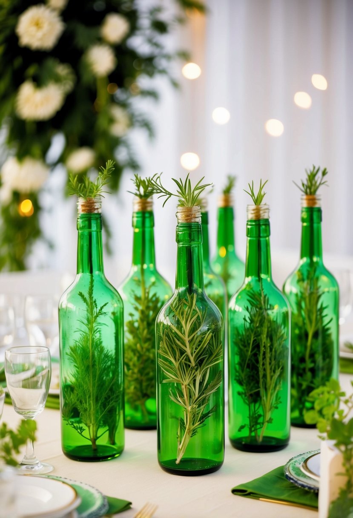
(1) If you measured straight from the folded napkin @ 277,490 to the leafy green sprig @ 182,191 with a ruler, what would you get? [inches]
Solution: 13.4
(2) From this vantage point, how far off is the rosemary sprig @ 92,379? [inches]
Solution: 47.1
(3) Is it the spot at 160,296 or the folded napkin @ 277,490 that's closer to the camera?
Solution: folded napkin @ 277,490
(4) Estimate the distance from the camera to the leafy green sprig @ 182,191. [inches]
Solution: 44.4
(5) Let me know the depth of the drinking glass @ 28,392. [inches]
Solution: 45.3
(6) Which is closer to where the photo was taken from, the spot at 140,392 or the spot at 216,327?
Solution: spot at 216,327
